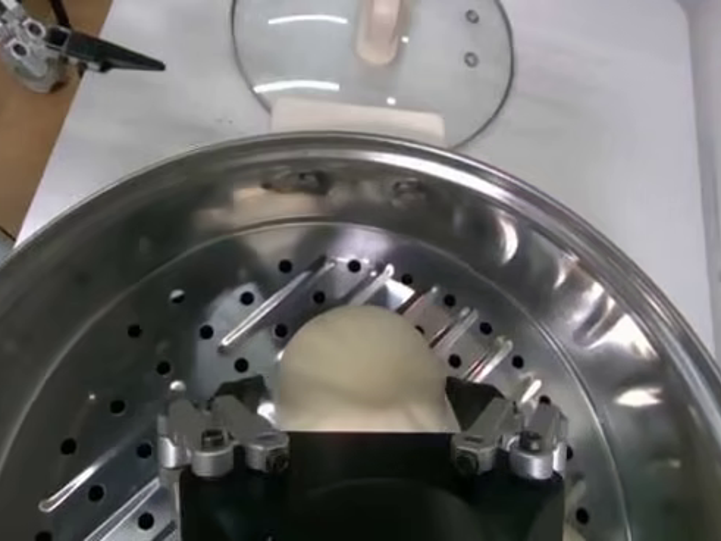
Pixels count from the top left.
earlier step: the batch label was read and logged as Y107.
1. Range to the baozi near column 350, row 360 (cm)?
About 22.6 centimeters
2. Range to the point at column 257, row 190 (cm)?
About 20.5 centimeters
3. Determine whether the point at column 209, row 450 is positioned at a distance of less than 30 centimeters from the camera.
Yep
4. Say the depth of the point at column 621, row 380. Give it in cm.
About 20.7 centimeters
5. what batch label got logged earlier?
the batch label logged earlier was Y107.
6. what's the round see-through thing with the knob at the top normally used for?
it's a lid, normally used to cover a pot or pan while cooking.
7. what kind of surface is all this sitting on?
a white tabletop
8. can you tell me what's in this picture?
a gripper is around a round, off-white bun-like item in a shiny metal steamer with holes, with a glass lid lying on the white surface behind it.
